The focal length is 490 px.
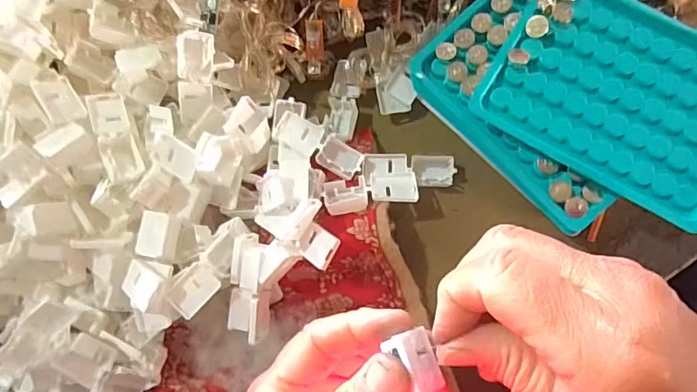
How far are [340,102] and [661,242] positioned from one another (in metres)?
0.21

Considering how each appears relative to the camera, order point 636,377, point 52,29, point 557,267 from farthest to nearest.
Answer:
1. point 52,29
2. point 557,267
3. point 636,377

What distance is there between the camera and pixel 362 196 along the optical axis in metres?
0.29

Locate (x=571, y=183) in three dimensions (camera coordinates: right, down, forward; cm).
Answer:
(11.9, -0.7, 26.4)

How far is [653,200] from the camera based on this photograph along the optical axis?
0.25 meters

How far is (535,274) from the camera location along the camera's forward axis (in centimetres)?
16.9

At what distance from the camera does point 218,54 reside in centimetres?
30.5

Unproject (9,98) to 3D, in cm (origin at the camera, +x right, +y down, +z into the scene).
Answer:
(-18.2, -5.2, 26.5)

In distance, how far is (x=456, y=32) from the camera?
11.03 inches

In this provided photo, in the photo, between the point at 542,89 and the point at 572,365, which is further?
the point at 542,89

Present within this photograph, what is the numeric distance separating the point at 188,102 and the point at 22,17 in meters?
0.09

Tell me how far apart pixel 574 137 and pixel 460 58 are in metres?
0.08

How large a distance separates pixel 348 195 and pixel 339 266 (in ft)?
0.14

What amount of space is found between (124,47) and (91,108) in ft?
0.13

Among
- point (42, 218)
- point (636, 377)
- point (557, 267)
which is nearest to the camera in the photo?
point (636, 377)

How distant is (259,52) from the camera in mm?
300

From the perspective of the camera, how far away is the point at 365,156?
30.4cm

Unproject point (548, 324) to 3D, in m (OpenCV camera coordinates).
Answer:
(0.065, 0.042, 0.161)

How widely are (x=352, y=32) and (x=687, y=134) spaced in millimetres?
185

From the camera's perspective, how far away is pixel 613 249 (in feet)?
0.95

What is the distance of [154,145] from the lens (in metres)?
0.28

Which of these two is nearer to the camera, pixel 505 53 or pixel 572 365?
pixel 572 365

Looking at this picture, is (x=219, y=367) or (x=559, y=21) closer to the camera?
(x=559, y=21)
